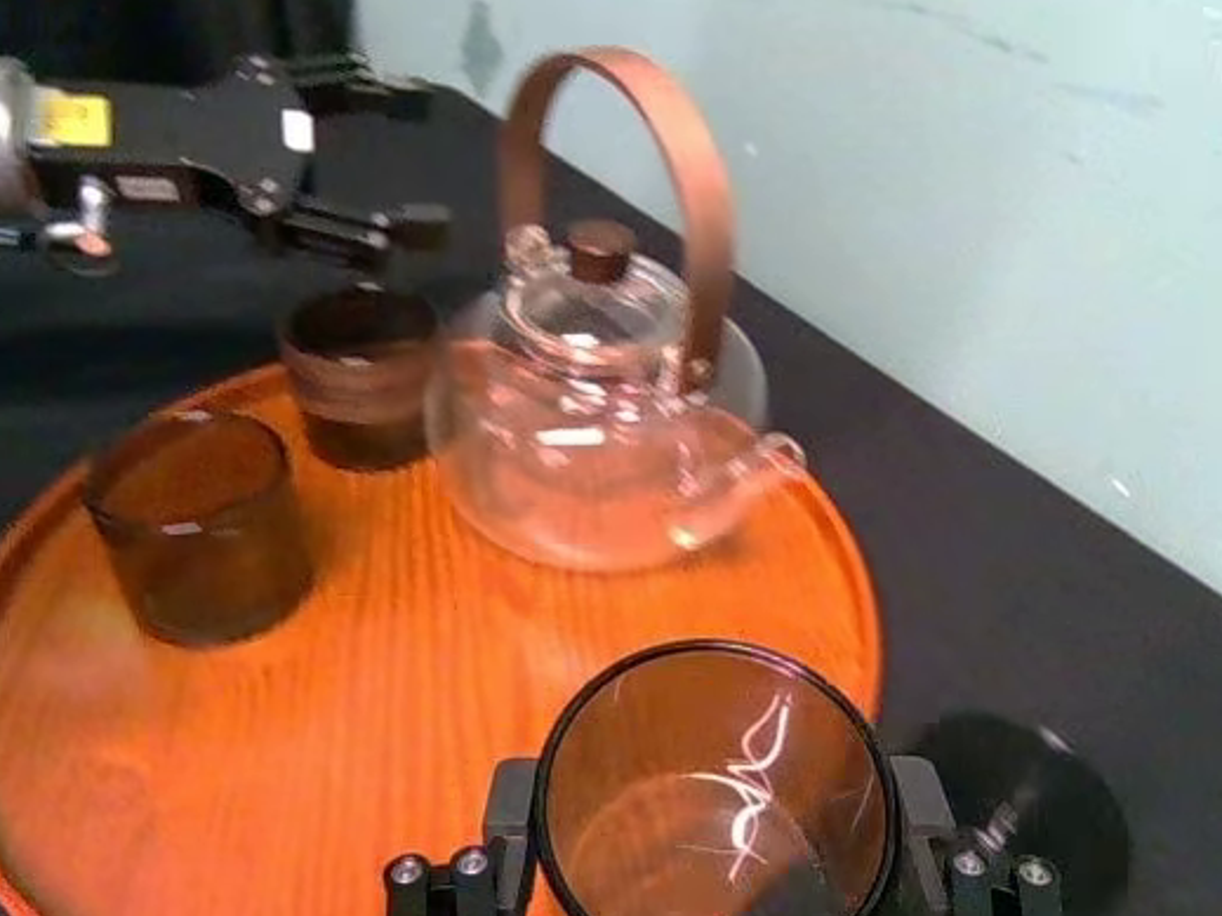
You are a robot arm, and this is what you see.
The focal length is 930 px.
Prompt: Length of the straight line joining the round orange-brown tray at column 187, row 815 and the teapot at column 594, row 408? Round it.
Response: 19 cm

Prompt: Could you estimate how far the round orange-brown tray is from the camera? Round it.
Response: 29 cm

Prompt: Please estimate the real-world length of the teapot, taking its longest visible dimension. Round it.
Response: 19 cm

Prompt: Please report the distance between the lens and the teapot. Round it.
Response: 34 cm

